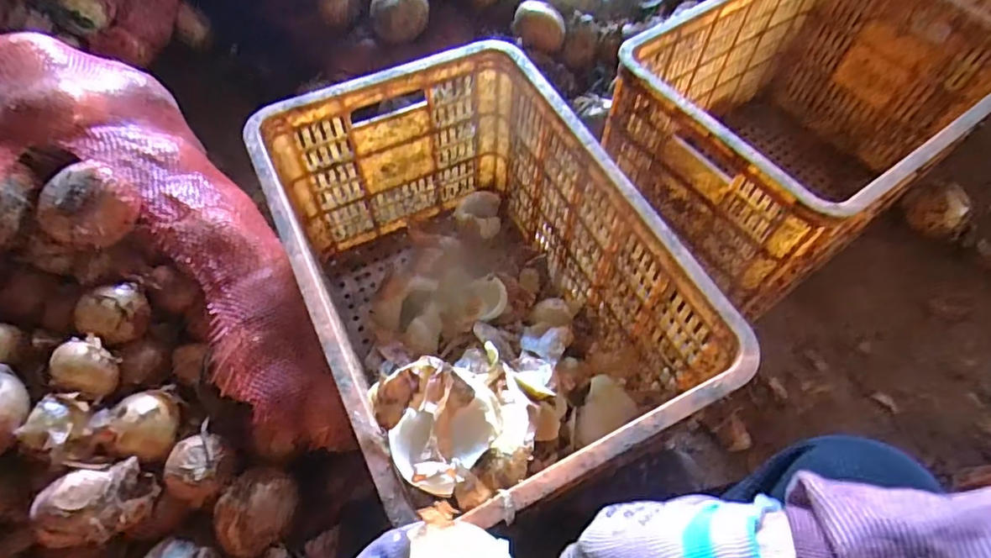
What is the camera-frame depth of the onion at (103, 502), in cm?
57.2
